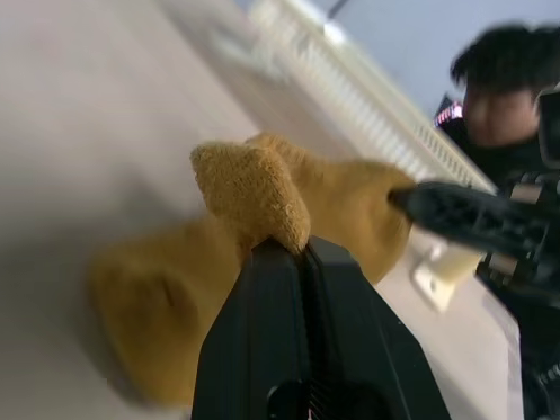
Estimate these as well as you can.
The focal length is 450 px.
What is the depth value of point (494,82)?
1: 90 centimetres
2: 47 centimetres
1

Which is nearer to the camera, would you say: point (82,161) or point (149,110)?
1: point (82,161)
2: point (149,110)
1

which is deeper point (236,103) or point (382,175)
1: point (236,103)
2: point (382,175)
1

